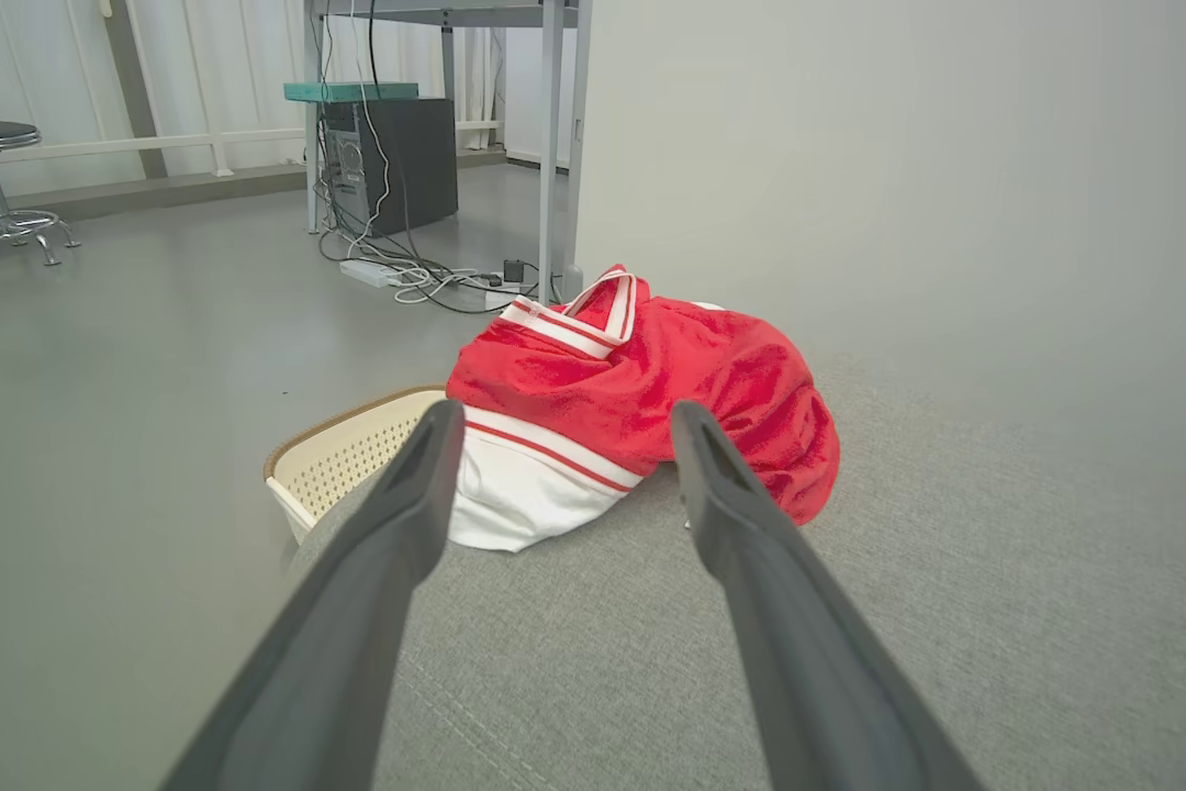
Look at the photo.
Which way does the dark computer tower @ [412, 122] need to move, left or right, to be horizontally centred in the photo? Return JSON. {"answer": "right"}
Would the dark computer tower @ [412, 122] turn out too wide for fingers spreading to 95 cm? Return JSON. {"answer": false}
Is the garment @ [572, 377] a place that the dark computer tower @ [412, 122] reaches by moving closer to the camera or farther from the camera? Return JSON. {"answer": "closer"}
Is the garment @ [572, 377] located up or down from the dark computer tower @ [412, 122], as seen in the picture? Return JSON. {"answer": "down"}
